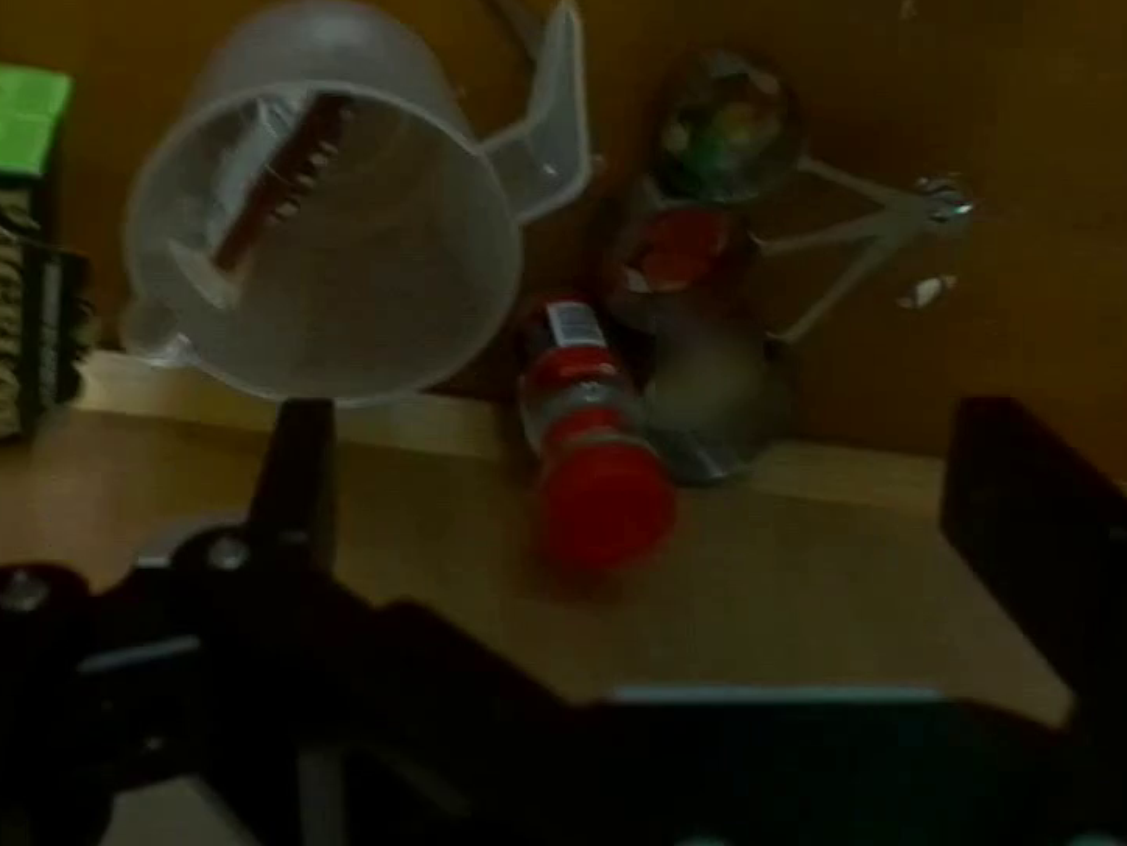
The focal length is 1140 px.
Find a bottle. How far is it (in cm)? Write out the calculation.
Position in the image: (601, 489)
Edge pixels: (527, 440), (641, 421)
Size in pixels = sqrt((641 - 527)**2 + (440 - 421)**2) = 116 px
Actual size ~ 4.9 cm
Depth = focal length * actual size / size in pixels = 1140 * 4.9 / 116 = 48.2 cm
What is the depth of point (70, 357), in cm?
43.4
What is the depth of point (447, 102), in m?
0.409
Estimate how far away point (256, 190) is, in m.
0.423
